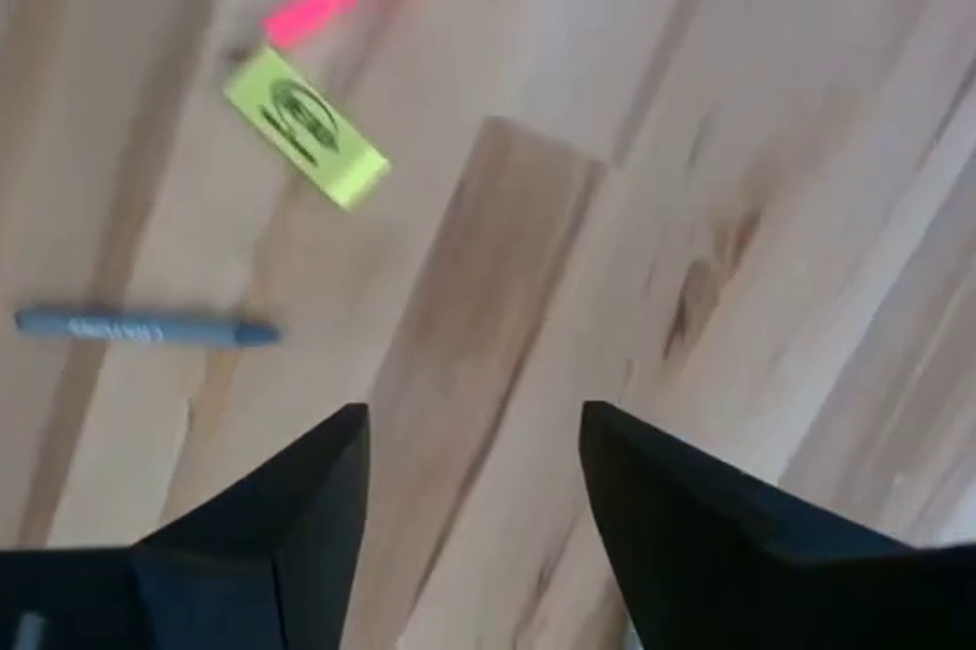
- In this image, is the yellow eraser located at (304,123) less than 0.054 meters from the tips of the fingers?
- nope
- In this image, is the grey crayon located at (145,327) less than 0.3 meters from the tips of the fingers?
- yep
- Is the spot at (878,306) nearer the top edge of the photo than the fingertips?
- yep
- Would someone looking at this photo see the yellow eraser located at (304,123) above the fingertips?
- yep
